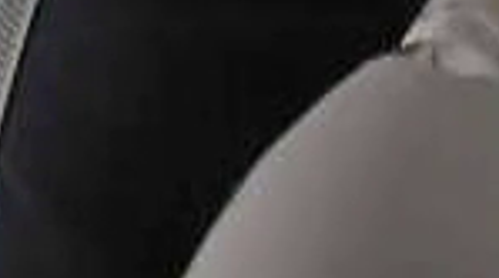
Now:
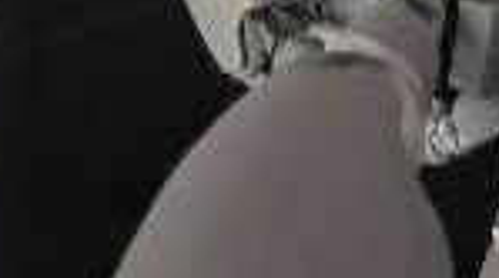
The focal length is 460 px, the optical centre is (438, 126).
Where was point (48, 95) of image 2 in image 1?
out of view
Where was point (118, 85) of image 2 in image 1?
out of view
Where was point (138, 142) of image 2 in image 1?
out of view
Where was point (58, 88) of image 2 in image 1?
out of view
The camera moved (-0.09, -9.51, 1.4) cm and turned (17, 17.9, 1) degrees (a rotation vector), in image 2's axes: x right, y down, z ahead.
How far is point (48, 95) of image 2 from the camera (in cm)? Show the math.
Same point in image 1: out of view, so can't triangulate
Depth by eye ≈ 87.6 cm
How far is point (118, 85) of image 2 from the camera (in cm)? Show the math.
Same point in image 1: out of view, so can't triangulate
Depth by eye ≈ 88.8 cm
